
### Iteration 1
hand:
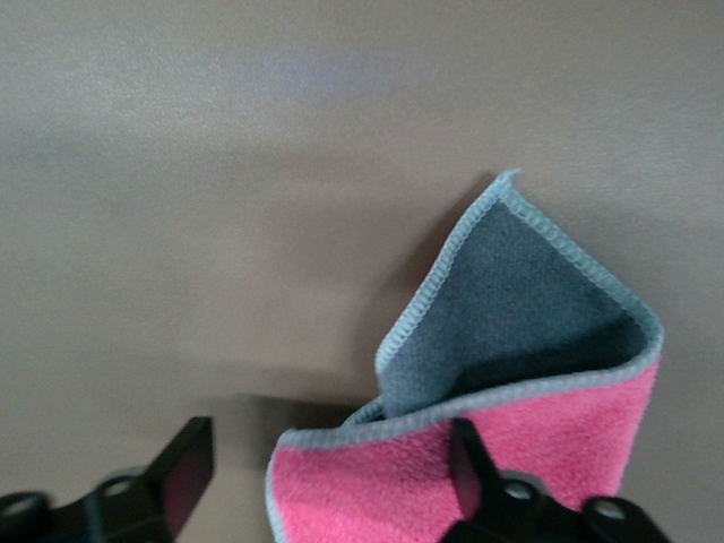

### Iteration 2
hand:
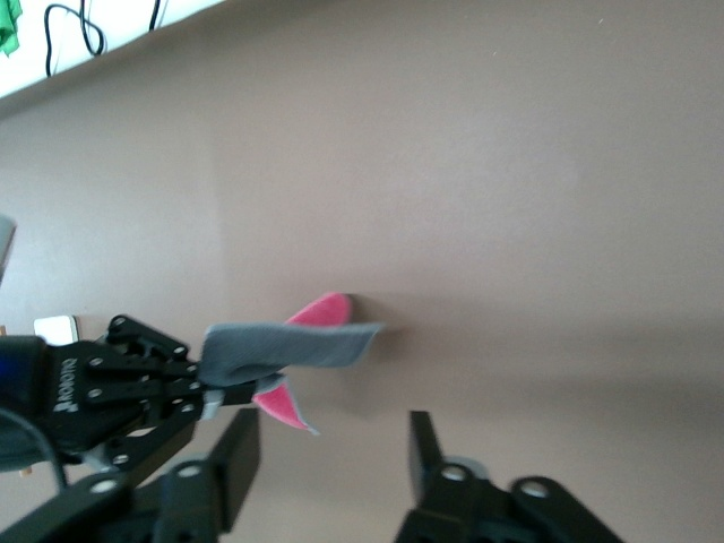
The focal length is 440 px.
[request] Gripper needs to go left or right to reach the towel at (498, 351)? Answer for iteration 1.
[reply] right
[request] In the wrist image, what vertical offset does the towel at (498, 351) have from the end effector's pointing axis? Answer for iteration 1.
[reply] up 31 mm
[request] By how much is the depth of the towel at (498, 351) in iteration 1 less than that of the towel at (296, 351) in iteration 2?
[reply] 137 mm
